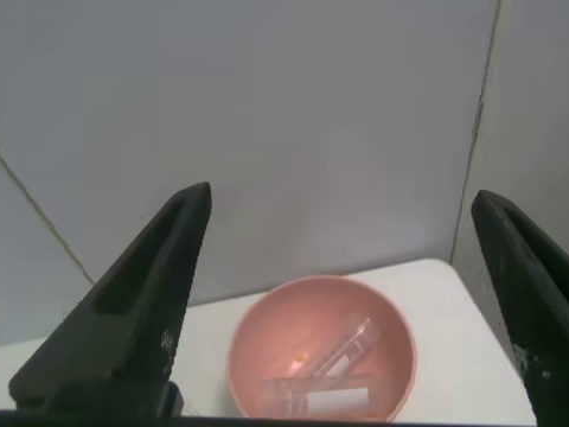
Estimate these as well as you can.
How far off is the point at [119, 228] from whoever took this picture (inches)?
That's 14.3 in.

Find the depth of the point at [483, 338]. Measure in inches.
Estimated at 14.1 in.

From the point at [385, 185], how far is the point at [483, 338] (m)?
About 0.175 m apart.

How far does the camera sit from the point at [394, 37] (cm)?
I'd estimate 28.9 cm.

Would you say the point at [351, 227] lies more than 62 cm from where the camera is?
No.

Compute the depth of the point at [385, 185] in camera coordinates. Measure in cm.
Roughly 37.7 cm from the viewpoint.

